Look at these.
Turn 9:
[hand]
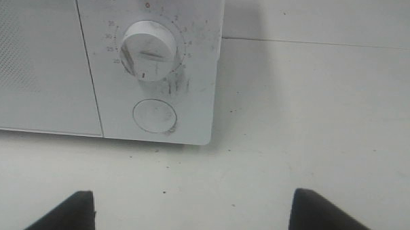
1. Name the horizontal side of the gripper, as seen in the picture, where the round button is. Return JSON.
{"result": "left"}
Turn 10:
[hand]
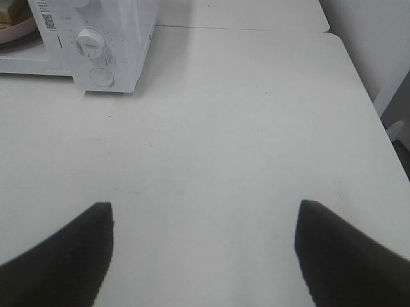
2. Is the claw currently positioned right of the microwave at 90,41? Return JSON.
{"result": true}
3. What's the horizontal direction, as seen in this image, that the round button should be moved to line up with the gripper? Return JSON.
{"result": "right"}
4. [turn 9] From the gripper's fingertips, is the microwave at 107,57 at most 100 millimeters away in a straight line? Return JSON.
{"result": false}
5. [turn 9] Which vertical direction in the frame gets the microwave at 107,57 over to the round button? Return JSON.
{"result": "down"}
